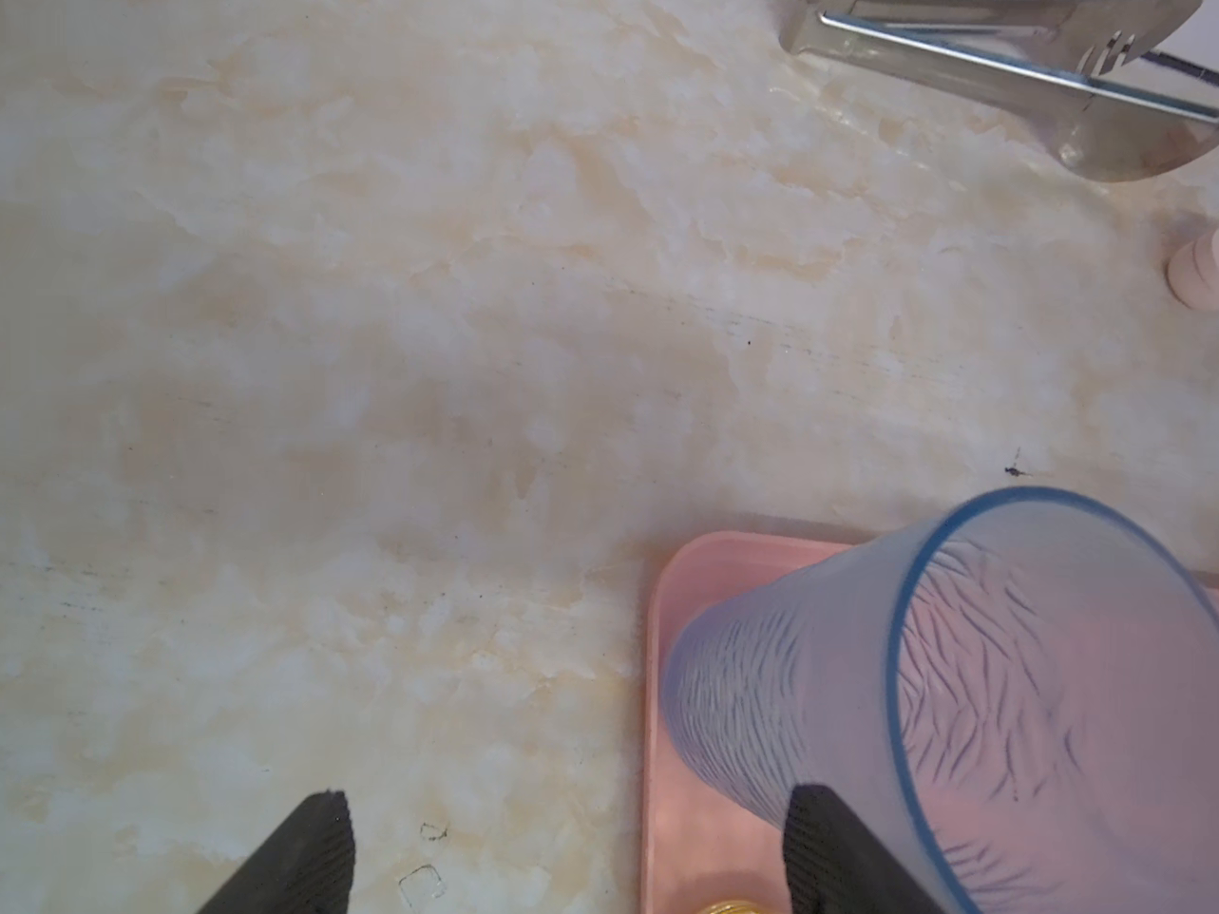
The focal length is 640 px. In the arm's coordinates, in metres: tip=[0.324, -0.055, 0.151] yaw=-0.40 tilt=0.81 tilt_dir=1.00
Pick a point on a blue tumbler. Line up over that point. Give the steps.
Blue tumbler: at (1025, 714)
Going straight down, the gripper lands at: (485, 757)
Error right in the image ≈ 0.133 m
Error up in the image ≈ 0.014 m
Image right, in the arm's axes = (cos(yaw), sin(yaw)) = (cos(-0.40), sin(-0.40)) = (0.921, -0.389)
Image up, in the arm's axes = (-sin(yaw), cos(yaw)) = (0.389, 0.921)
Move = error right × image right + error up × image up = 0.133 × (0.921, -0.389) + 0.014 × (0.389, 0.921) = (0.128, -0.039) m
Target = tip + move = (0.324, -0.055) + (0.128, -0.039) = (0.452, -0.094) m
Length of the move = √(0.128² + (-0.039)²) = 0.134 m
Lined up before moving (within 0.02 m)? 0.134 ≥ 0.02, so no
